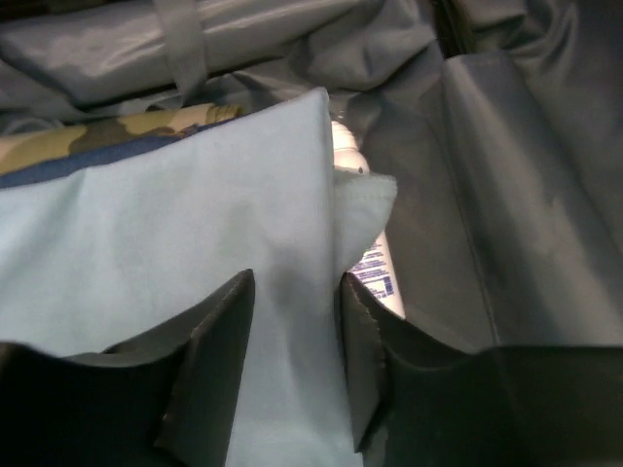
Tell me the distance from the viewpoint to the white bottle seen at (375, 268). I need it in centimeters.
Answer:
27 cm.
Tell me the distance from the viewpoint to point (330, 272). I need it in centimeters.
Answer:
16 cm.
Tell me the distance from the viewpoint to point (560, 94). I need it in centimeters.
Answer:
22 cm.
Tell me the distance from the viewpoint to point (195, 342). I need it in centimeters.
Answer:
8 cm.
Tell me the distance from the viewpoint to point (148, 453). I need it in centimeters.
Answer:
6 cm.
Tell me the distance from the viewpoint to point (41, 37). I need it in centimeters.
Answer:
21 cm.
